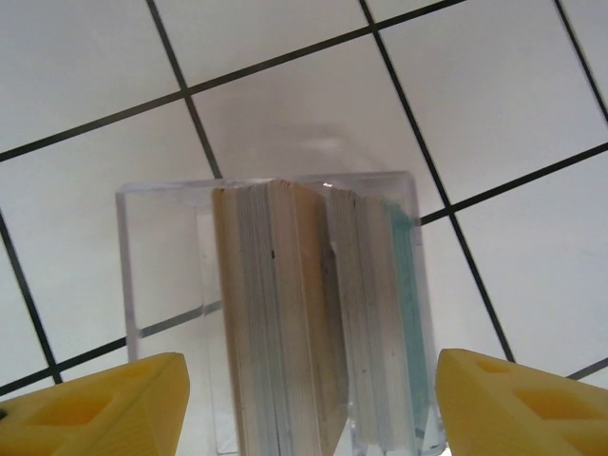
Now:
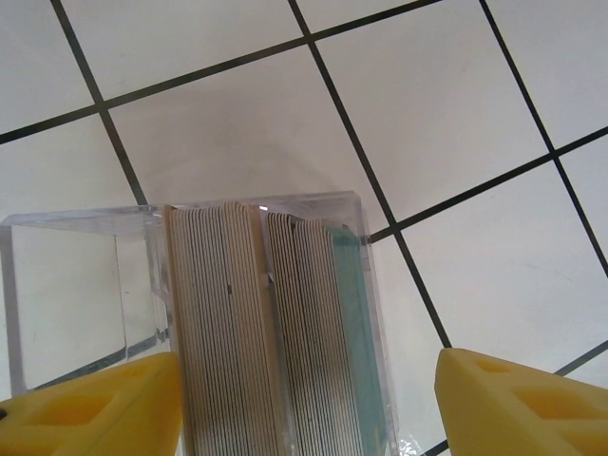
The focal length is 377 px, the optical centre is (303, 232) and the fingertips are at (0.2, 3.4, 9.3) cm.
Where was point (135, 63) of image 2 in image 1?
[214, 53]
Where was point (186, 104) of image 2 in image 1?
[259, 90]
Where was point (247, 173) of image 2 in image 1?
[312, 152]
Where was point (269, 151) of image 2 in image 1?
[332, 133]
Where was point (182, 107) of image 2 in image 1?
[255, 93]
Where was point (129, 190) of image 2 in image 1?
[208, 166]
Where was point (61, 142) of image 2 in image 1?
[153, 123]
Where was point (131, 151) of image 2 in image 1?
[210, 132]
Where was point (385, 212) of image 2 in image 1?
[440, 194]
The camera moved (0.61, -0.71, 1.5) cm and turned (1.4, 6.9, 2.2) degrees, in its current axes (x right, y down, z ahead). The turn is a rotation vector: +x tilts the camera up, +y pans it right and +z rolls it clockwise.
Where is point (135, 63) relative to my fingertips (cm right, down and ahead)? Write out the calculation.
Same point in image 1: (214, 53)
Lens distortion: small, but the parallax is too slight for a reliable depth
Depth ~ 16.4 cm
Right of the camera = (x - centre x) * depth / focal length = (135 - 303) * 16.4 / 377 = -7.3 cm
Down from the camera = (y - centre y) * depth / focal length = (63 - 232) * 16.4 / 377 = -7.4 cm
From the fingertips = (right, down, depth) - fingertips = (-7.3, -7.4, 16.4) - (0.2, 3.4, 9.3) = (-7.5, -10.8, 7.1) cm
Would the fingertips close on that exact spot? no
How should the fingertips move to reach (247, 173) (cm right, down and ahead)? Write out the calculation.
Same point in image 1: (312, 152)
Lens distortion: small
Corrected for the turn = (312, 152) rotated by (-1.4, -6.9, -2.2) degrees = (264, 162)
Disparity in x = 264 - 247 = 17 px
Pixels from centre = 264 - 303 = -39 px
Depth = (focal length * move right - pixels from centre * move ahead) / disparity = (377 * 0.61 - (-39) * 1.5) / 17 = (229.97 - (-58.5)) / 17 = 288.47 / 17 = 17.0 cm
Right of the camera = (x - centre x) * depth / focal length = (247 - 303) * 17.0 / 377 = -2.5 cm
Down from the camera = (y - centre y) * depth / focal length = (173 - 232) * 17.0 / 377 = -2.7 cm
From the fingertips = (right, down, depth) - fingertips = (-2.5, -2.7, 17.0) - (0.2, 3.4, 9.3) = (-2.7, -6.1, 7.7) cm
Would the fingertips close on that exact spot? no
